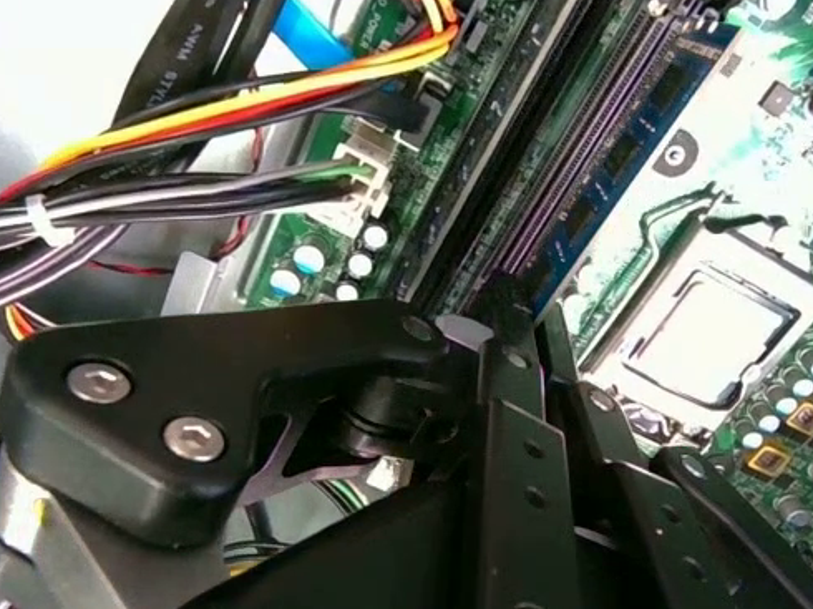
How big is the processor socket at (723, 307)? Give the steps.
Actual size ≈ 5.4 cm
Endpoints: (651, 409), (765, 249)
Size in pixels = √((765 - 651)² + (409 - 249)²) = 196 px
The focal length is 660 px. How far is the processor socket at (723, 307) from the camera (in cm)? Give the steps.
Depth = focal length × actual size / size in pixels = 660 × 5.4 / 196 = 18.2 cm
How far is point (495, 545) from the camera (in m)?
0.07
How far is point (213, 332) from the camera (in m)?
0.09
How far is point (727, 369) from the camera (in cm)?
18.8
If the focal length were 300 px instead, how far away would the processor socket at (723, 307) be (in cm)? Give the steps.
Depth = focal length × actual size / size in pixels = 300 × 5.4 / 196 = 8.3 cm
